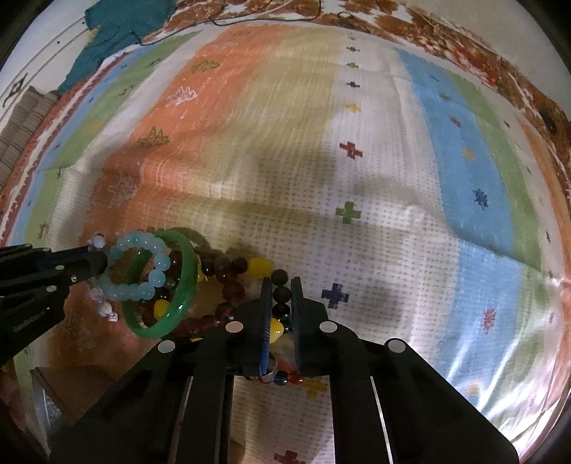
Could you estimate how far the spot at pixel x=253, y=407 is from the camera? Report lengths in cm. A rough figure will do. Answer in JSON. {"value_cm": 10}
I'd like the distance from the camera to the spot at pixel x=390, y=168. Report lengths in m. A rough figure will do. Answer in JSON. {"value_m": 0.15}
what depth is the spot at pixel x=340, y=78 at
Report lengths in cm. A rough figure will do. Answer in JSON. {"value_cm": 20}
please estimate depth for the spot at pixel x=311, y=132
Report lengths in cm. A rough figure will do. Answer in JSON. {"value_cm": 17}
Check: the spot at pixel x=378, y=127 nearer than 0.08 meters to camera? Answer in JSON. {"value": false}
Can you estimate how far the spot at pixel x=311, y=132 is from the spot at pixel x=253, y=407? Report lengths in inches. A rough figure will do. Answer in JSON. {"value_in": 8}
